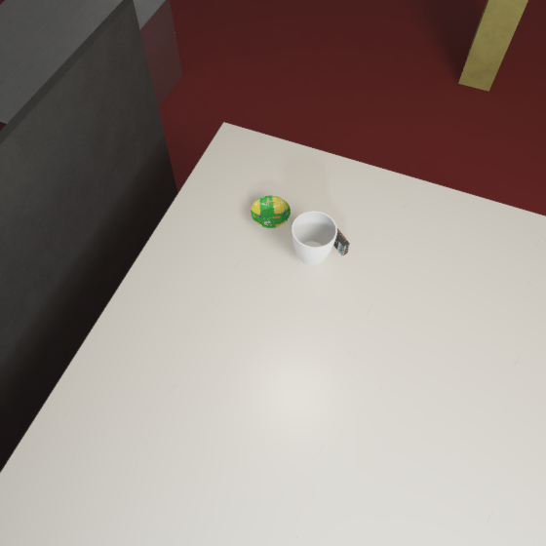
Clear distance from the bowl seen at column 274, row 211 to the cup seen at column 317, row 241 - 1.7 in
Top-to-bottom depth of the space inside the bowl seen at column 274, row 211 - 0.8 in
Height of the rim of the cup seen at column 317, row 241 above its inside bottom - 3.1 in
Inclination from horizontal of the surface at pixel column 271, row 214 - 0 deg
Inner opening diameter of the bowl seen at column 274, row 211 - 3.2 in
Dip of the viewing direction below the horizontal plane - 59 deg
